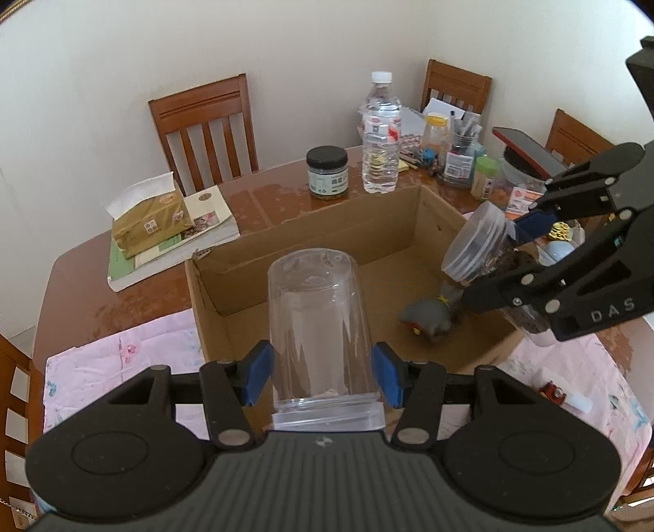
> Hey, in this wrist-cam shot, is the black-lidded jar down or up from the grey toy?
up
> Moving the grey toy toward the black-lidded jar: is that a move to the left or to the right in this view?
left
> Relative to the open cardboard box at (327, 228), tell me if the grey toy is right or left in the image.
right
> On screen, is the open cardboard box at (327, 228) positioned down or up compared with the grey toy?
up
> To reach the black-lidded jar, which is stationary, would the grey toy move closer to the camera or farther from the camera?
farther
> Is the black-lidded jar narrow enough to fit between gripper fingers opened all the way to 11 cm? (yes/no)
yes
